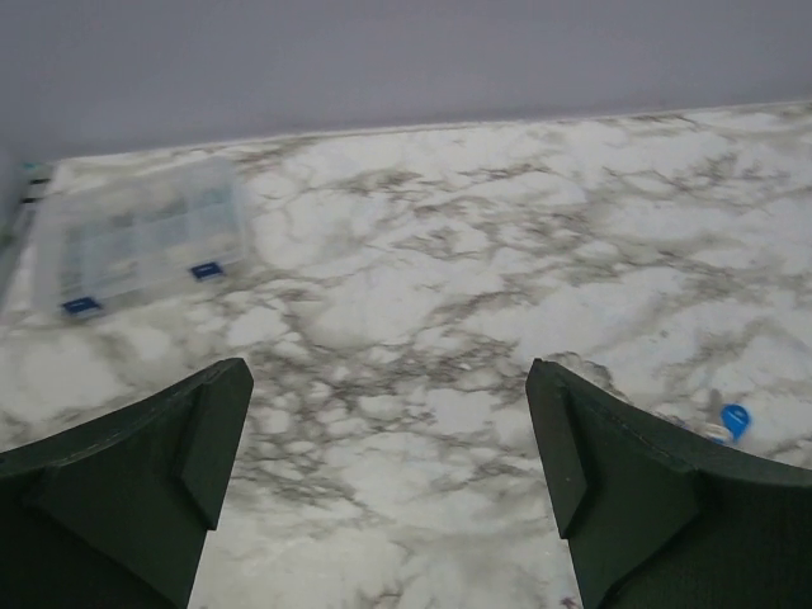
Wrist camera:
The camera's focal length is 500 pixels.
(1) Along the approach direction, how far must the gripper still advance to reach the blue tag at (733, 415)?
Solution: Around 117 mm
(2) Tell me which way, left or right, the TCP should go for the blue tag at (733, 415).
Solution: Right
